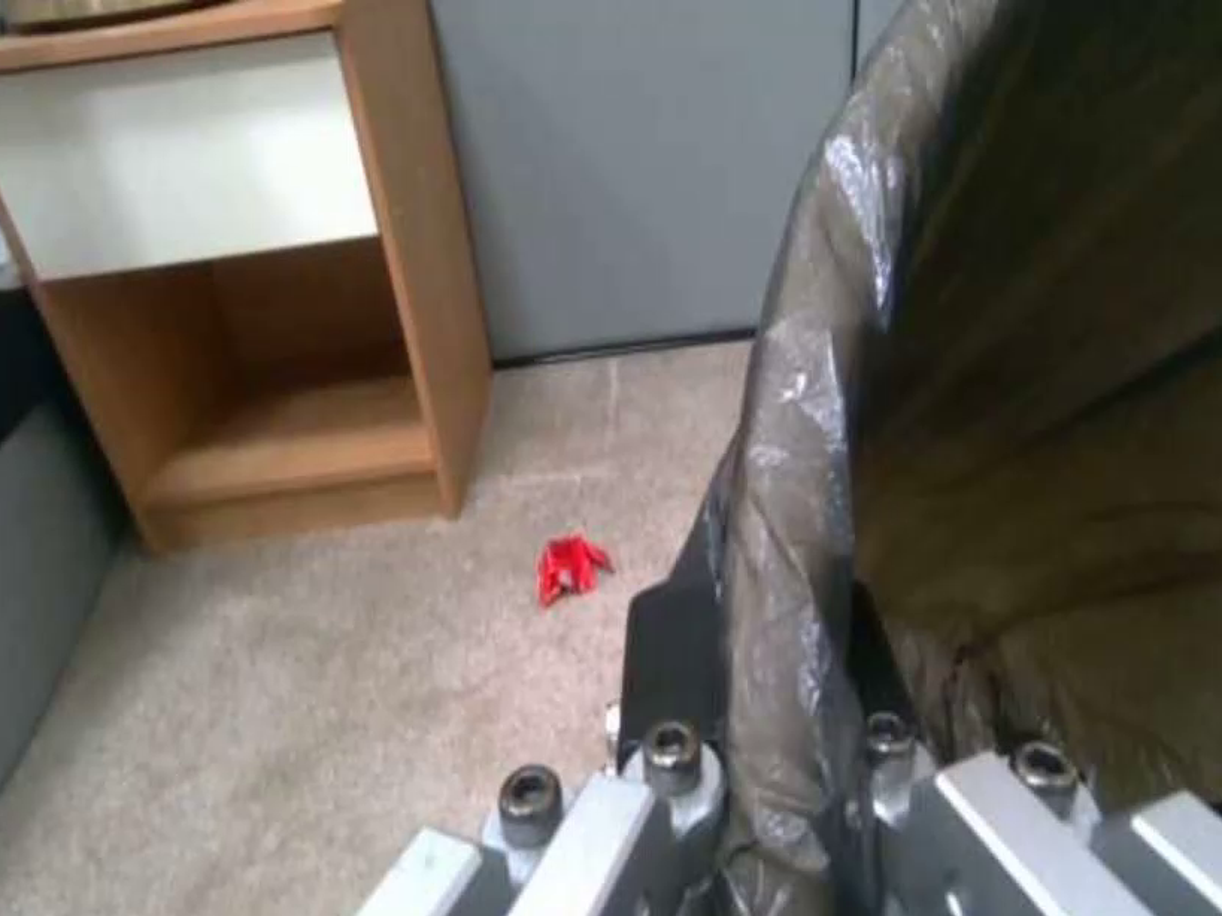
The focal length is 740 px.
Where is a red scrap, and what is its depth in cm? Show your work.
Location: (569, 561)
Endpoints: (537, 578), (605, 552)
Span in the image = √((605 - 537)² + (578 - 552)²) = 73 px
True span ≈ 8.2 cm
Depth = focal length · true span / span in the image = 740 · 8.2 / 73 = 83.1 cm
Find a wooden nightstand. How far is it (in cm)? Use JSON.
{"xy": [226, 191], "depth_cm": 75.6}
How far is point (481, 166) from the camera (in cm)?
108.5
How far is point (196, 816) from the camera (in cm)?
67.7
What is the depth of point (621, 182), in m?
1.11
